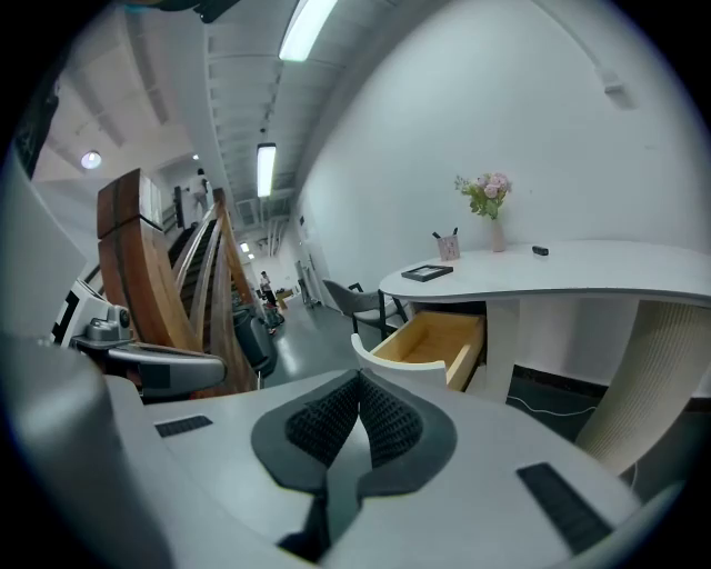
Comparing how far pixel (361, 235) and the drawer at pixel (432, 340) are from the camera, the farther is pixel (361, 235).
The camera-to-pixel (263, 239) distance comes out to 13.7 feet.
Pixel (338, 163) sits 5.2 feet from the camera.
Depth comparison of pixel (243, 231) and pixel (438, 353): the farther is pixel (243, 231).
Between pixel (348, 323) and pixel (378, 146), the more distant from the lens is pixel (348, 323).
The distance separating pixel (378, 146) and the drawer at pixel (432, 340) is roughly 4.5 feet.
